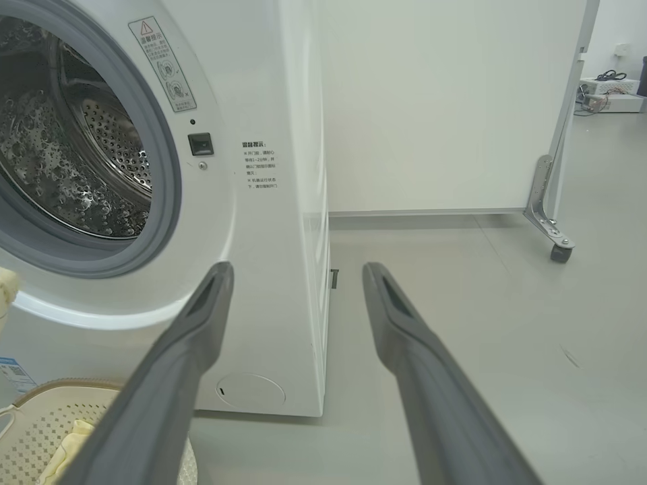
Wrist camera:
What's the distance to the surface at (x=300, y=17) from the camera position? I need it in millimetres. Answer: I'd say 343 millimetres.
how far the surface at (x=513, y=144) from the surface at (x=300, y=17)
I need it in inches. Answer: It's about 32.0 inches.
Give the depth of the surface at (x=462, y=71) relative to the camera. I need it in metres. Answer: The depth is 0.870 metres.
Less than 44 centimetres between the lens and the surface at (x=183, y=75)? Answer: yes
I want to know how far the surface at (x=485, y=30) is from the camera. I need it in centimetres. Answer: Depth: 82.5 centimetres.
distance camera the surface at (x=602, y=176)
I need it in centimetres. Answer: About 145.5 centimetres from the camera.
